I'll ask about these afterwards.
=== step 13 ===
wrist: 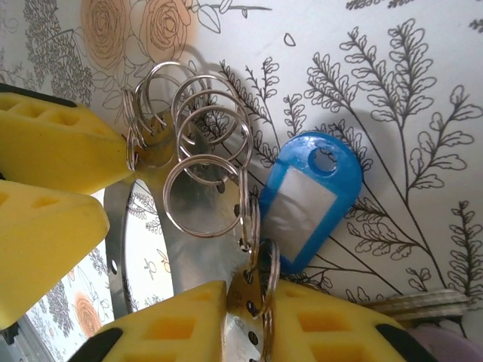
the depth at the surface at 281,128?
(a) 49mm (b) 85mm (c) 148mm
(b)
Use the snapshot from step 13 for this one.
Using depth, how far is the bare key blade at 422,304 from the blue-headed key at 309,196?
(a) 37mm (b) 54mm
(a)
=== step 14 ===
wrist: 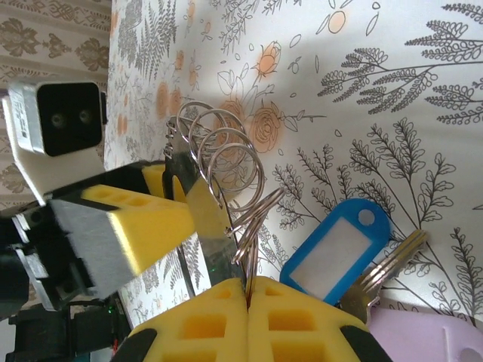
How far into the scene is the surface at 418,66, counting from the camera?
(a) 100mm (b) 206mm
(a)
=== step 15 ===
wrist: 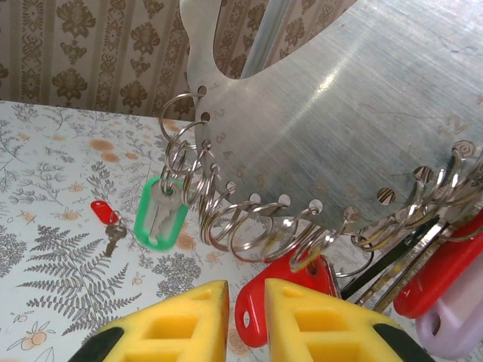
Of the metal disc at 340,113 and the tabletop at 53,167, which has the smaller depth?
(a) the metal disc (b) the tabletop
(a)
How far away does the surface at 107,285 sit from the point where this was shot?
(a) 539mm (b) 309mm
(b)
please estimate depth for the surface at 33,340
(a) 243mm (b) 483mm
(a)
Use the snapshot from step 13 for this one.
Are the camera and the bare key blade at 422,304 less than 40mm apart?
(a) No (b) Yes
(a)
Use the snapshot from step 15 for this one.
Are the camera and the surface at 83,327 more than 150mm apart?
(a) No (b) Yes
(b)
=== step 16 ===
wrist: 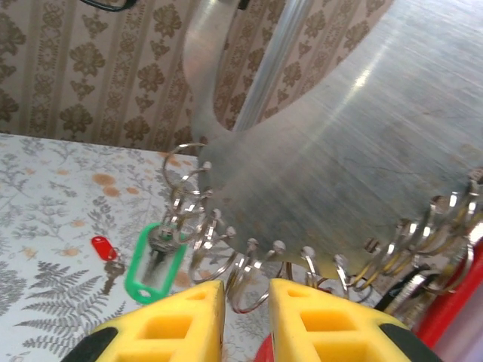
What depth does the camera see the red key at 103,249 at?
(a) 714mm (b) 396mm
(b)
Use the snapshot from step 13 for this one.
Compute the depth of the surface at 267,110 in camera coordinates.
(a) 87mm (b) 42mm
(a)
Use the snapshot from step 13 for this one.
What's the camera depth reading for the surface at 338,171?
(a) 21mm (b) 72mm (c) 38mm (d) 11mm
(b)
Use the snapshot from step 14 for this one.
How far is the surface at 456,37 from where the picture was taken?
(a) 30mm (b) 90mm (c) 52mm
(b)
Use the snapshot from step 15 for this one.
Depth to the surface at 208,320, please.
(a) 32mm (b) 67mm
(b)
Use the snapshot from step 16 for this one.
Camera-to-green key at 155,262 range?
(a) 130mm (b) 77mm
(a)
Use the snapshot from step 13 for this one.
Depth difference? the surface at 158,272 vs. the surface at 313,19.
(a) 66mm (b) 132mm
(a)
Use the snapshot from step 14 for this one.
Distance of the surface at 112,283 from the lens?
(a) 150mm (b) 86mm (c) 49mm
(a)
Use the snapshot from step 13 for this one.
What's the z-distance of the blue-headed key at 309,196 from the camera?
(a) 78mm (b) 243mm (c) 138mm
(a)
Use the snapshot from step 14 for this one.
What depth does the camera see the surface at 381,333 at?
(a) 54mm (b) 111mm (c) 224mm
(b)
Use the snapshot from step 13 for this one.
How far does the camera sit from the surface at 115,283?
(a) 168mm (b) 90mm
(a)
